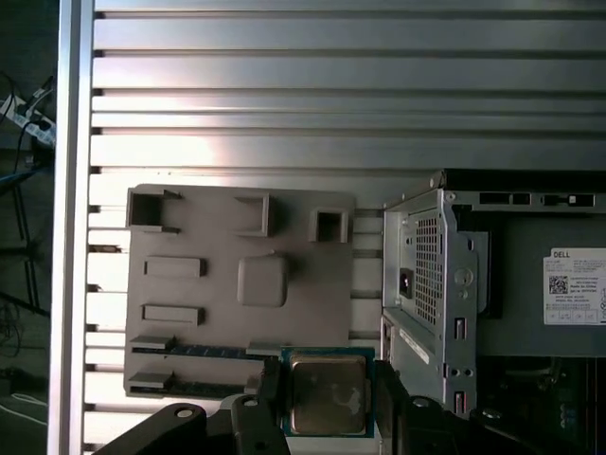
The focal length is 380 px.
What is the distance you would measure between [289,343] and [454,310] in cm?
20.2

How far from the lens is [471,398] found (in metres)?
0.191

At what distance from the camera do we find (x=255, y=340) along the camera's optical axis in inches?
14.28

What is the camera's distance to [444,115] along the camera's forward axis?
0.367m

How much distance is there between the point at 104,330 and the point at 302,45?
0.349 m

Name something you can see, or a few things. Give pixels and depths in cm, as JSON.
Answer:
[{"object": "flat grey plastic parts tray", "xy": [209, 238], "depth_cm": 36.5}]

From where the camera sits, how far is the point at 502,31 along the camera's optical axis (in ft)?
1.201

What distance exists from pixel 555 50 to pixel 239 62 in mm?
313

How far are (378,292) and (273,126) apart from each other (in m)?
0.194

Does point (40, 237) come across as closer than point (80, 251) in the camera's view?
No

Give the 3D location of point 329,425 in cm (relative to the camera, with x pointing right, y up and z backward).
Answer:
(1.1, -7.7, -14.9)

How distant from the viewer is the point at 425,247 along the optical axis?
0.914 ft

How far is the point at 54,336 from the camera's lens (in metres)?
0.373

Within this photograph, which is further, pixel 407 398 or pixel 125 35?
pixel 125 35

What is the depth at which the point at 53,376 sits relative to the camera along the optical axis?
372 millimetres

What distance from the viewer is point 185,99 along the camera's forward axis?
37.5 centimetres

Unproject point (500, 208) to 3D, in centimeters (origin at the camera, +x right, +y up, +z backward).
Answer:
(10.6, 1.3, -19.9)

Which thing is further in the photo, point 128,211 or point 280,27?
point 280,27
